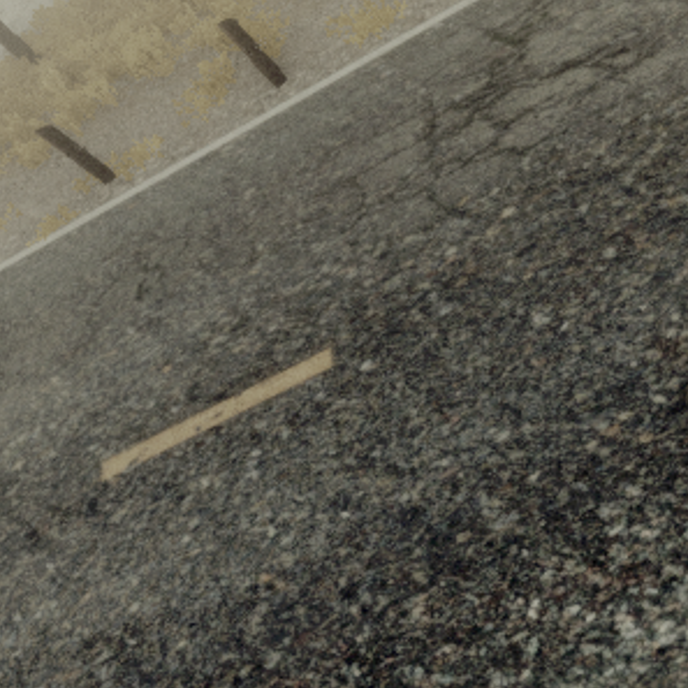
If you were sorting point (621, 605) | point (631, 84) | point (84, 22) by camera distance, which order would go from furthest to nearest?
point (84, 22) > point (631, 84) > point (621, 605)

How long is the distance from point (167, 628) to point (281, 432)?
4.69ft

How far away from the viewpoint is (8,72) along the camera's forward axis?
13.2 m

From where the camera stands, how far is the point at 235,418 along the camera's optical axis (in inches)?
250

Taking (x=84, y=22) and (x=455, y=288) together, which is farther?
(x=84, y=22)

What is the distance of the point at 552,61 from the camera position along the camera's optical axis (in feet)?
20.1

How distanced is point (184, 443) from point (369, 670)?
249 centimetres

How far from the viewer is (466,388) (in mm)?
5197

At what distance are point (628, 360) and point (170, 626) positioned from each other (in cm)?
361

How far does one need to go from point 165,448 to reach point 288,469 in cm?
131

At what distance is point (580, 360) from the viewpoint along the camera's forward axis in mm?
4766

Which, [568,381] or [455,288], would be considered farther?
[455,288]

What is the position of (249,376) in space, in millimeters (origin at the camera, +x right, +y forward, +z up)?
(-707, 6474, -213)

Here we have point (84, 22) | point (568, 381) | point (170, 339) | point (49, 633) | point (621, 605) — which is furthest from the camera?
point (84, 22)

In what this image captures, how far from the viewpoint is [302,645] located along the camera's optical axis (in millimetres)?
5173

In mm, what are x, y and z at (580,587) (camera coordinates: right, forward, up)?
(1344, 4269, -1335)

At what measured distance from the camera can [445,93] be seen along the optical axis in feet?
22.2

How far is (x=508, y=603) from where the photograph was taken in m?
4.48

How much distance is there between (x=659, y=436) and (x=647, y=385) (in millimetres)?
323

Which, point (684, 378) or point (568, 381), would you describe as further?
point (568, 381)

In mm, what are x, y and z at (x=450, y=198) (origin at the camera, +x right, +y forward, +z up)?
(899, 6072, 1222)

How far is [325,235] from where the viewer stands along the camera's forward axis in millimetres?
6758

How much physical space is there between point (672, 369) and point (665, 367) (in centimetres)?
5
